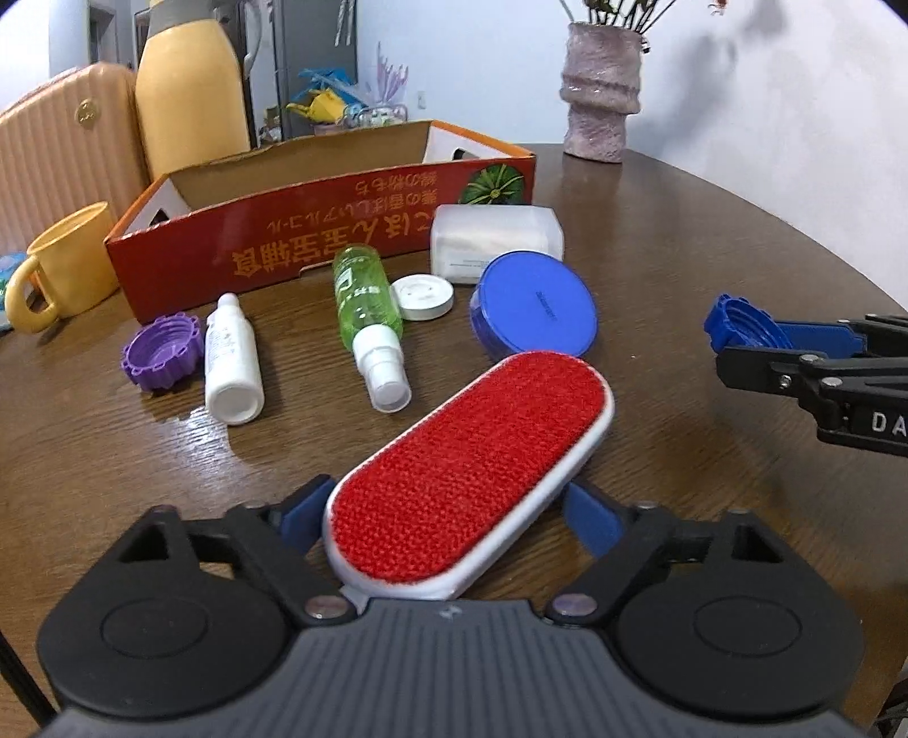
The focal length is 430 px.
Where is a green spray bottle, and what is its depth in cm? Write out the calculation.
Pixel: (370, 321)
Endpoints: (340, 333), (402, 324)
Apparent span = √((402 - 340)² + (333 - 324)²) = 63 px
Actual span ≈ 3.1 cm
Distance from the camera = focal length × actual span / apparent span = 430 × 3.1 / 63 = 21.2 cm
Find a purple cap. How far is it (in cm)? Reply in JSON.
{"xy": [159, 344], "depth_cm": 21.8}
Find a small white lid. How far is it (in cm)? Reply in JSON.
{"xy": [424, 296], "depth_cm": 25.1}
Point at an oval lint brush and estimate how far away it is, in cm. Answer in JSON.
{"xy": [424, 516], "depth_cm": 12.4}
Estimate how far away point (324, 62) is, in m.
2.191
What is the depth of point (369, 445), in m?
0.180
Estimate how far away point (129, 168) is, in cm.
34.0
